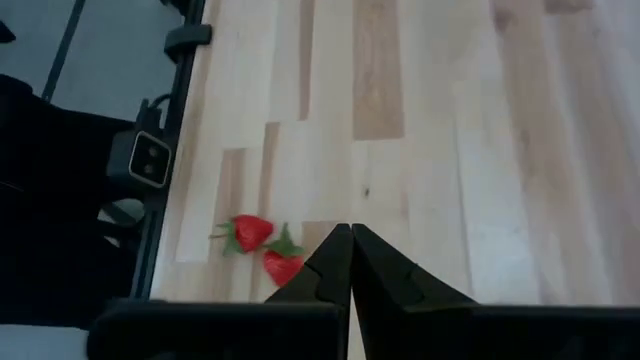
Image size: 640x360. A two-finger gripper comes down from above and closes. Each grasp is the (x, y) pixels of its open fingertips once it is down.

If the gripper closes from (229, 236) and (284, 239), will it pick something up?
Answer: No

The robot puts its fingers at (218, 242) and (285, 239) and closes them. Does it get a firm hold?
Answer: No

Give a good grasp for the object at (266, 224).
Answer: [[239, 266], [266, 207]]

